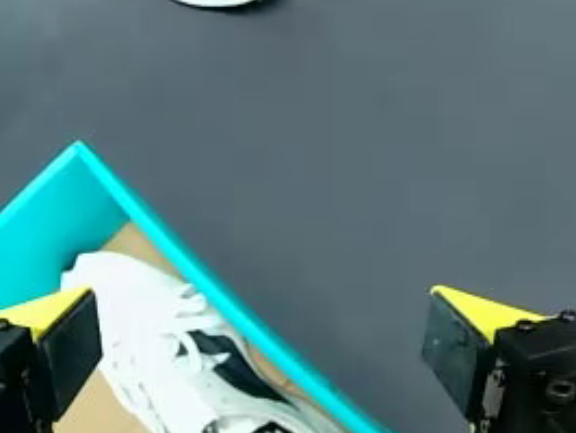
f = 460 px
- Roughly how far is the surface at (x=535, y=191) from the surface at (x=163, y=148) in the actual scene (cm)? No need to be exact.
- 38 cm
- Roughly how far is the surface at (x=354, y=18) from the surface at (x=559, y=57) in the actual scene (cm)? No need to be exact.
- 26 cm
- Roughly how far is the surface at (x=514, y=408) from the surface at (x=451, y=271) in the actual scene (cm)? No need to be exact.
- 34 cm
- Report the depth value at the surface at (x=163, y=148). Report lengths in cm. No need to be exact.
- 44 cm
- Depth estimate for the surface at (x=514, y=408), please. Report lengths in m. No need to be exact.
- 0.08 m
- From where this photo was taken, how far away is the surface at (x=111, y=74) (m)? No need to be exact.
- 0.47 m
